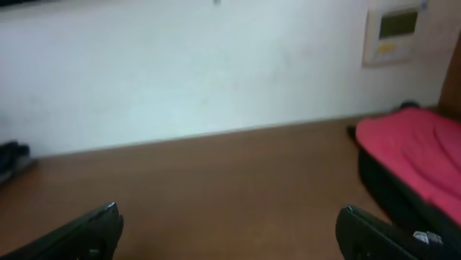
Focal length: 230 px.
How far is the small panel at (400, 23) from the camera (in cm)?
51.8
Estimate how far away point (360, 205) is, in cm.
37.1
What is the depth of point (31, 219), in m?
0.462
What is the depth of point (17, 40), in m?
0.565
